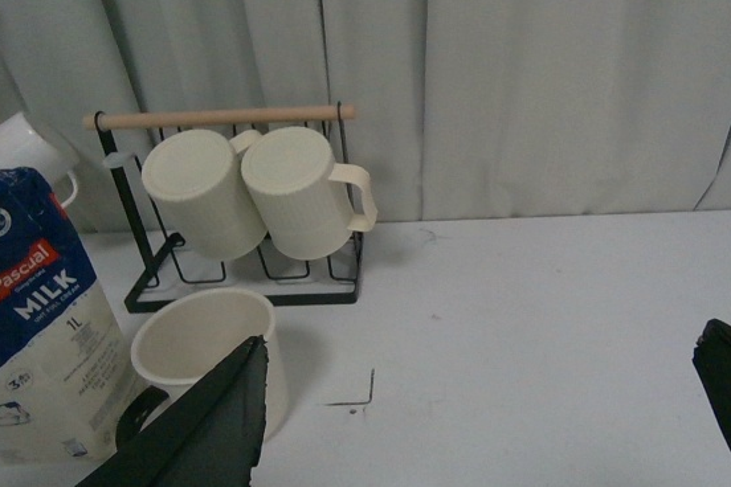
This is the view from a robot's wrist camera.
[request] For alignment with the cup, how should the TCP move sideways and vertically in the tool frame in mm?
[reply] 167 millimeters to the left, 206 millimeters down
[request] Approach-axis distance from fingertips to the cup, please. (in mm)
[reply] approximately 220 millimeters
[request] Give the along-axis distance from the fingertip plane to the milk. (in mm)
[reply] approximately 158 millimeters
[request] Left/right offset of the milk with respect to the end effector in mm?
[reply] 225 millimeters to the left
